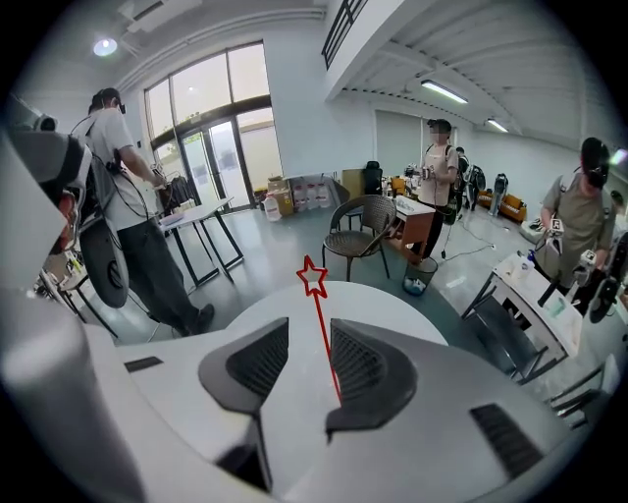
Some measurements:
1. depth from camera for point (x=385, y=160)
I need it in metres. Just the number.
3.41
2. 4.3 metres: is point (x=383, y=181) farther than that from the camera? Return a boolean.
False
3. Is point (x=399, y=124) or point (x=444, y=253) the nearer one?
point (x=444, y=253)
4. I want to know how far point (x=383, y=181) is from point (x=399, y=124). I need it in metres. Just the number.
1.76
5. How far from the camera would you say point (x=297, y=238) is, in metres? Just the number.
2.24
